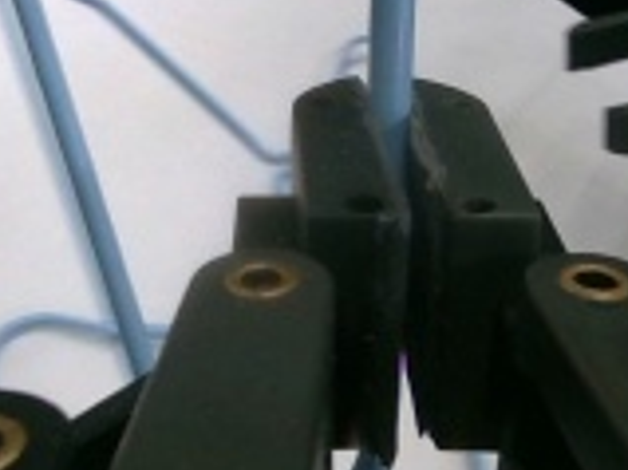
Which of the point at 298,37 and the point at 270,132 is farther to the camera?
the point at 298,37

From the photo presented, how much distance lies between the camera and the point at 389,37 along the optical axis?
0.106 m

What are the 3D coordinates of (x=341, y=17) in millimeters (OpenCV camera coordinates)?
(17, -130, 514)

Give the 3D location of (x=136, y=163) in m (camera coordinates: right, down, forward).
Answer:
(-0.082, -0.033, 0.398)

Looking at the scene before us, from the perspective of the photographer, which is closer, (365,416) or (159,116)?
(365,416)

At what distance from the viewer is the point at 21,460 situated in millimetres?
62

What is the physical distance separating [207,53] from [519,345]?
15.71 inches

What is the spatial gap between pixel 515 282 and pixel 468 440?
0.019m

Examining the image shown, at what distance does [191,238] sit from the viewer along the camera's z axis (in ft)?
1.257

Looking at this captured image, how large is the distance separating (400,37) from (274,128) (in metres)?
0.338

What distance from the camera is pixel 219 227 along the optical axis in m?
0.392

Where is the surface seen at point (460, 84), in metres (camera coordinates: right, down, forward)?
(0.087, -0.090, 0.512)

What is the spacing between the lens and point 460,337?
89 mm

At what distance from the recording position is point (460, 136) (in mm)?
103

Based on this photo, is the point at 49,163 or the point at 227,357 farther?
the point at 49,163

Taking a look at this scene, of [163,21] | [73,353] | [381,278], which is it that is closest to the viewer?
[381,278]

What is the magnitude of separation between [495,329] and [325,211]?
0.070 feet

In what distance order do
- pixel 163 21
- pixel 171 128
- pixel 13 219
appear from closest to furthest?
1. pixel 13 219
2. pixel 171 128
3. pixel 163 21

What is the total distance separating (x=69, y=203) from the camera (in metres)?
0.373

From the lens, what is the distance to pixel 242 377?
0.221 feet

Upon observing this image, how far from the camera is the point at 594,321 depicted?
7.5 centimetres

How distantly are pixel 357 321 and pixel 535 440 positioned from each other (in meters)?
0.021
